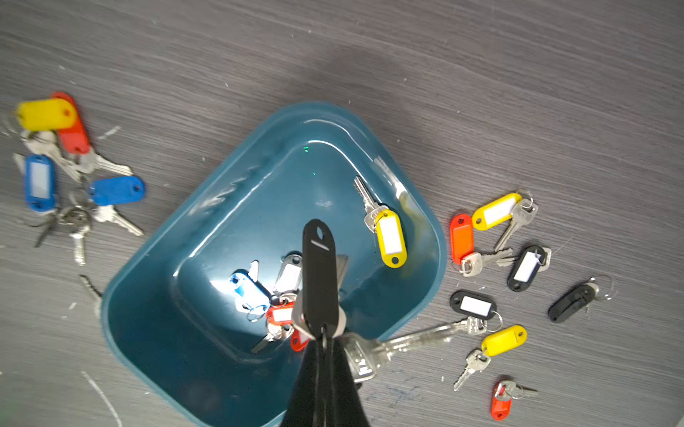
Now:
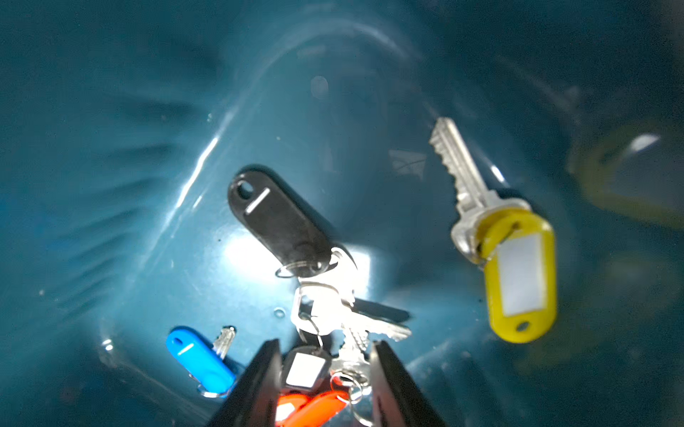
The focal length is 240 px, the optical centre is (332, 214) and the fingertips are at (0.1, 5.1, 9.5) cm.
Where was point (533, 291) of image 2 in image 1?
[397, 244]
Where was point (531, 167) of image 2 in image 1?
[386, 196]
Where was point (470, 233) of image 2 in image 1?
[371, 219]
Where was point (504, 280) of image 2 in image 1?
[382, 237]
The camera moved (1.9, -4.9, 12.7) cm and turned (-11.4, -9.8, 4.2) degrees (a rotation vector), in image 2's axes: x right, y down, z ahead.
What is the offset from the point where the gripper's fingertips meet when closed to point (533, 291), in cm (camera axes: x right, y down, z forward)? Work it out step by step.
Same point in image 1: (397, 244)
Lens distortion: small
Corrected for the turn = (397, 244) rotated by (11.4, 9.8, -4.2) degrees = (444, 190)
Parallax in y = 190 - 291 = -101 px
Pixels from centre = 190 - 214 = -24 px
Depth = (focal length × move down - pixels from centre × move ahead) / parallax = (240 × (-4.9) - (-24) × 12.7) / (-101) = (-1176 - (-304.8)) / (-101) = -871.2 / (-101) = 8.6 cm
Right of the camera ≈ 7.2 cm
Down from the camera ≈ 2.6 cm
From the fingertips = (right, down, depth) - fingertips = (7.2, 2.6, 8.6) - (0.1, 5.1, 9.5) = (7.1, -2.5, -0.9) cm
Is that point where the fingertips would close? no
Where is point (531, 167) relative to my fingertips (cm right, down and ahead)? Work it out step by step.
Same point in image 1: (386, 196)
Lens distortion: small
Corrected for the turn = (386, 196) rotated by (11.4, 9.8, -4.2) degrees = (431, 138)
Parallax in x = 431 - 531 = -100 px
Pixels from centre = 431 - 332 = 99 px
Depth = (focal length × move right - pixels from centre × move ahead) / parallax = (240 × 1.9 - 99 × 12.7) / (-100) = (456 - 1257.3) / (-100) = -801.3 / (-100) = 8.0 cm
Right of the camera = (x - centre x) × depth / focal length = (531 - 332) × 8.0 / 240 = 6.6 cm
Down from the camera = (y - centre y) × depth / focal length = (167 - 214) × 8.0 / 240 = -1.6 cm
From the fingertips = (right, down, depth) - fingertips = (6.6, -1.6, 8.0) - (0.1, 5.1, 9.5) = (6.5, -6.7, -1.5) cm
Is that point where the fingertips would close? no
